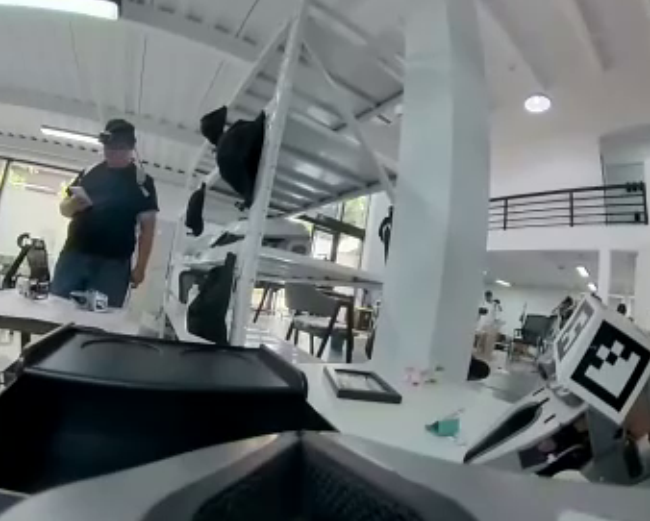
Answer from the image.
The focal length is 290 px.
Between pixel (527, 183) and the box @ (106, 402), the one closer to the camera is the box @ (106, 402).
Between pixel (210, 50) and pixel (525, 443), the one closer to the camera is pixel (525, 443).
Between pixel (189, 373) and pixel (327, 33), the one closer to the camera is pixel (189, 373).
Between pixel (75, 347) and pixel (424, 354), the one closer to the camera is pixel (75, 347).
